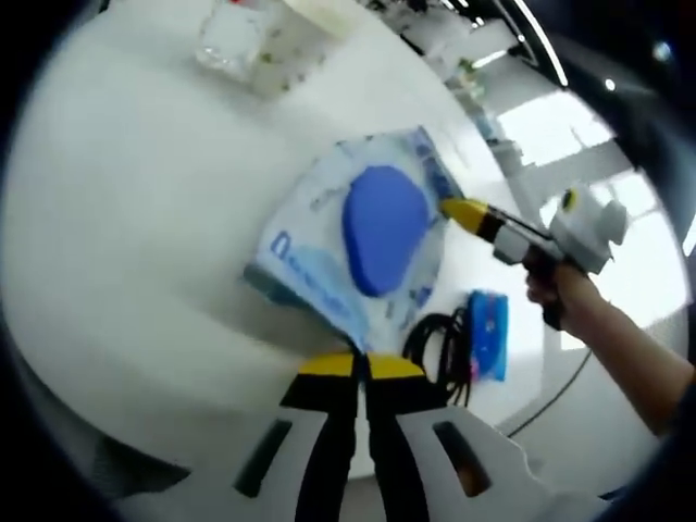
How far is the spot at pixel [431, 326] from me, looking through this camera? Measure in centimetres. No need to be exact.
about 20 cm
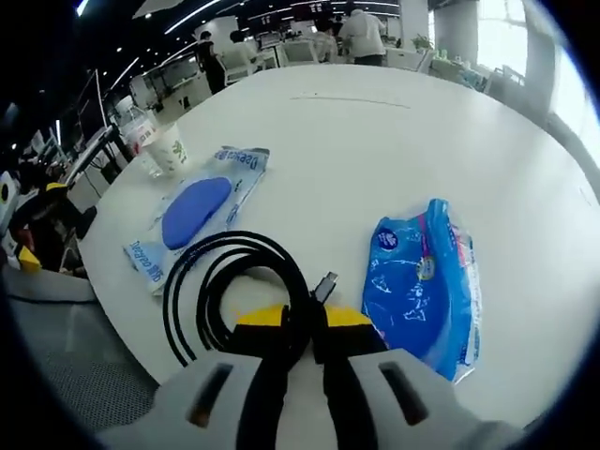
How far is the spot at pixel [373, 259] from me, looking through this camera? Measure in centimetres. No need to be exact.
about 15 cm
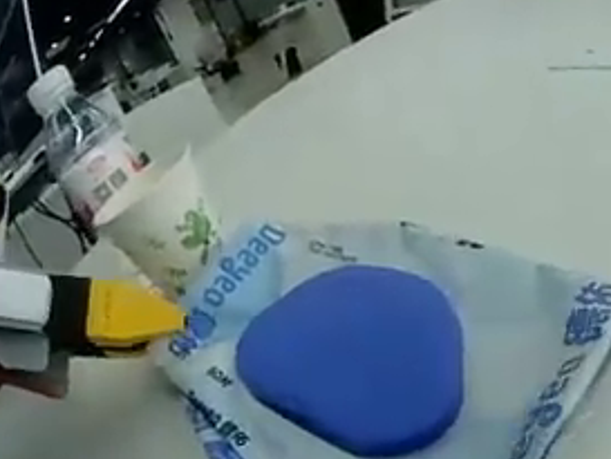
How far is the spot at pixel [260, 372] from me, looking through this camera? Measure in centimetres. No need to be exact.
about 19 cm
